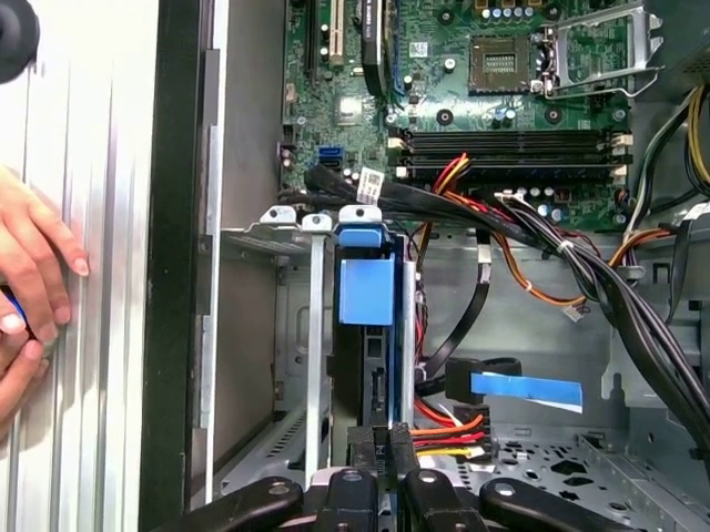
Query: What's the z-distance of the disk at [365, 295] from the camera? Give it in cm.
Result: 17.7
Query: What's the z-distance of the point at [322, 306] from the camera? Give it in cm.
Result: 18.2
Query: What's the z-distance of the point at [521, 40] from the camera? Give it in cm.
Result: 30.9
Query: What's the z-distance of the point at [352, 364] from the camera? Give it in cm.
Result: 18.1
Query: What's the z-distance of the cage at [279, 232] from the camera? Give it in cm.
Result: 19.8
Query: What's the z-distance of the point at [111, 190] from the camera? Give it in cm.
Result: 36.5
